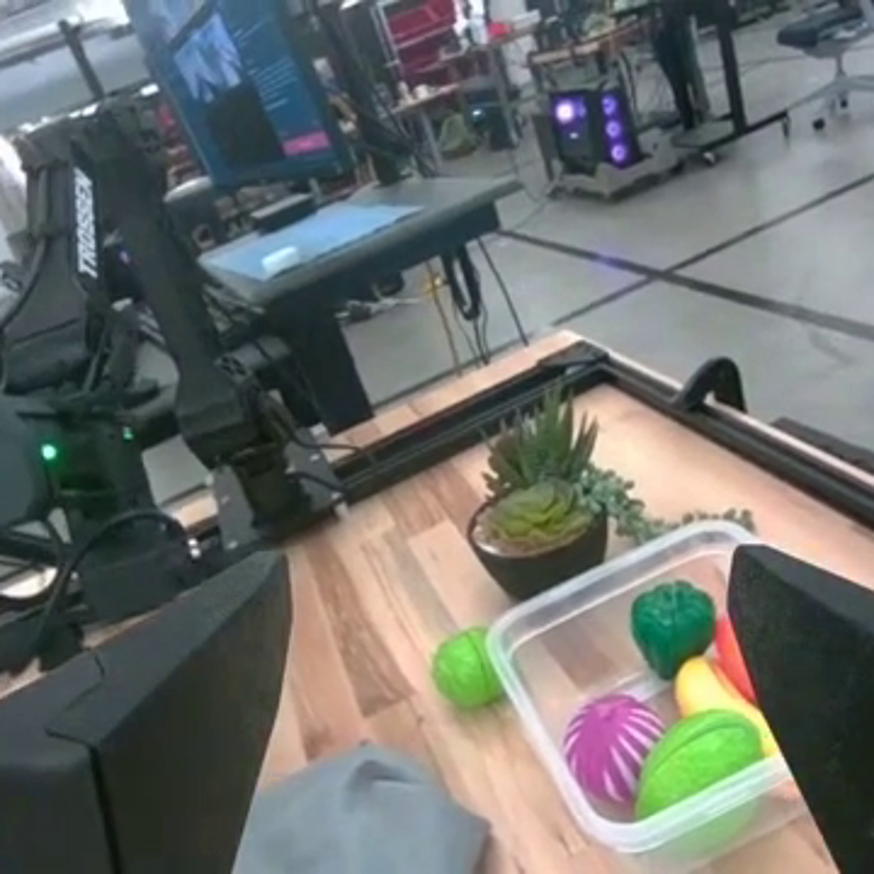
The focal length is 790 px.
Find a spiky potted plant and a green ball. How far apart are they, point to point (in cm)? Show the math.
Spiky potted plant: at (535, 530), depth: about 53.0 cm
Green ball: at (464, 676), depth: about 49.2 cm
Difference in the image plane: about 9.9 cm
Depth difference = 53.0 - 49.2 = 3.8 cm
Distance = sqrt(difference in the image plane^2 + depth difference^2) = sqrt(9.9^2 + 3.8^2) = 10.6 cm
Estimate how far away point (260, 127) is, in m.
1.143
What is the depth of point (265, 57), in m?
1.027
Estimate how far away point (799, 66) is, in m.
5.335
